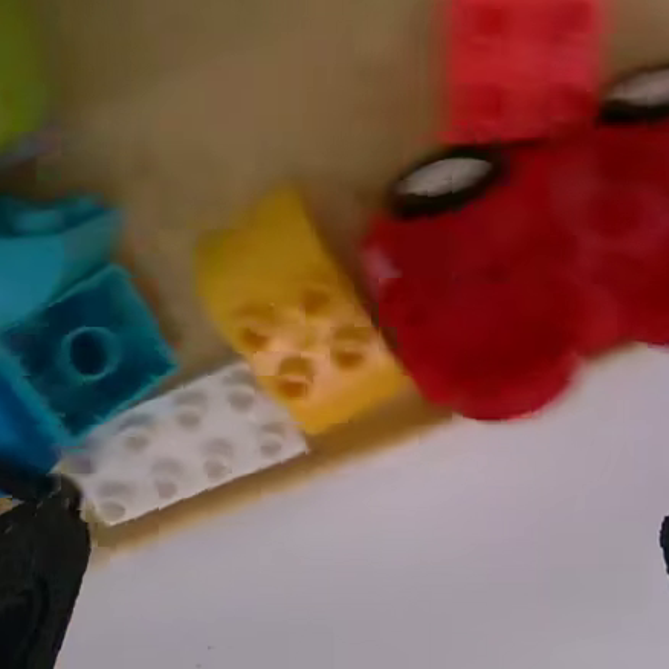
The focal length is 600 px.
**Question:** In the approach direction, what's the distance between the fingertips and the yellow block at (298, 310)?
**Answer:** In the gripper's forward direction, the gap from the tips to the yellow block at (298, 310) measures 62 mm.

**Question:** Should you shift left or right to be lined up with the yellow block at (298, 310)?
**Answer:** Relative to the gripper, the yellow block at (298, 310) is on the left.

